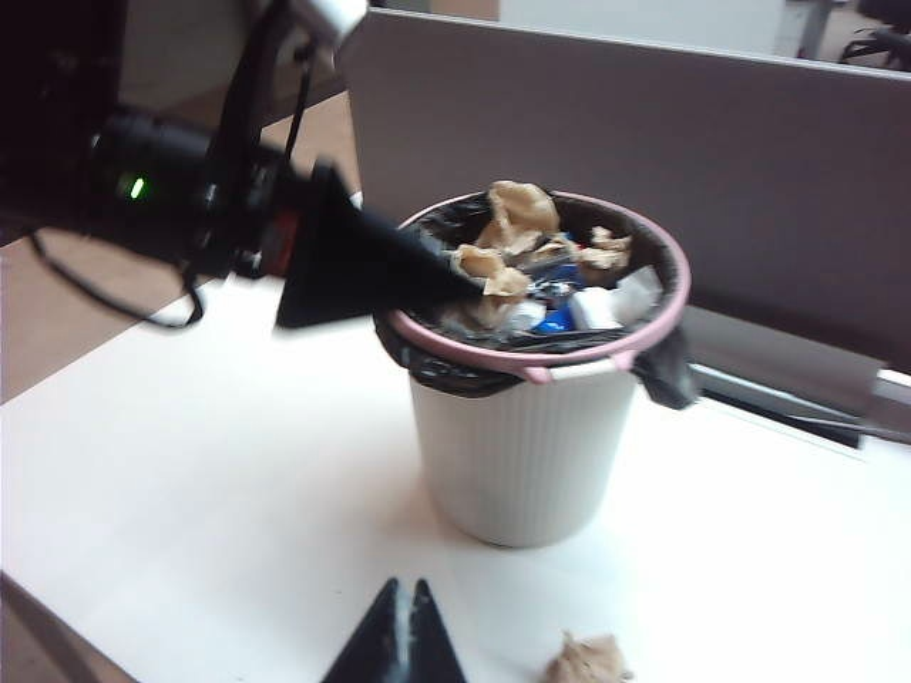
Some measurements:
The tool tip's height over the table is 445mm.
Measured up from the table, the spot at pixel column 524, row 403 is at 208mm.
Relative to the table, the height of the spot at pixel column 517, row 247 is 243mm.
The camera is 534mm above the table.
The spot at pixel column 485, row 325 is 230mm above the table.
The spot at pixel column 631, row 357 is 250mm above the table.
